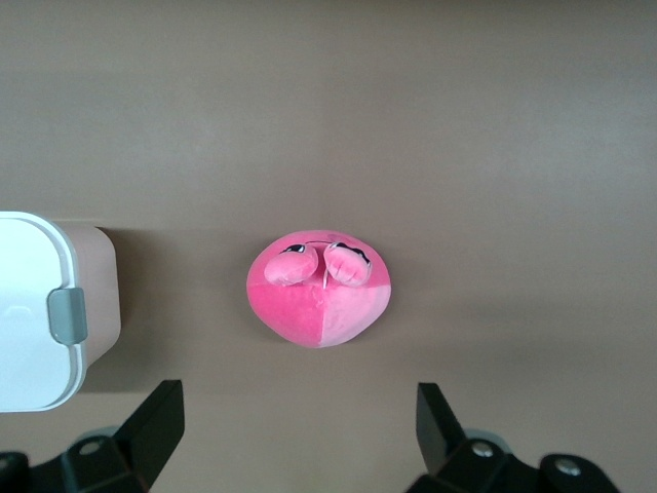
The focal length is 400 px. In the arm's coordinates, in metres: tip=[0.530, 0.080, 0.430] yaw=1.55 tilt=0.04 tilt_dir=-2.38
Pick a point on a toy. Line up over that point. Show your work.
Toy: pixel (320, 287)
Going straight down, the gripper lands at: (326, 279)
Offset right in the image ≈ -0.007 m
Offset up in the image ≈ -0.009 m
Image right, in the arm's axes = (cos(yaw), sin(yaw)) = (cos(1.55), sin(1.55)) = (0.021, 1.000)
Image up, in the arm's axes = (-sin(yaw), cos(yaw)) = (-1.000, 0.021)
Move = offset right × image right + offset up × image up = -0.007 × (0.021, 1.000) + (-0.009) × (-1.000, 0.021) = (0.009, -0.007) m
Goal = tip + move = (0.530, 0.080) + (0.009, -0.007) = (0.539, 0.073) m
Distance to move = √(0.009² + (-0.007)²) = 0.011 m
Lined up to begin with (within 0.02 m)? 0.011 < 0.02, so yes
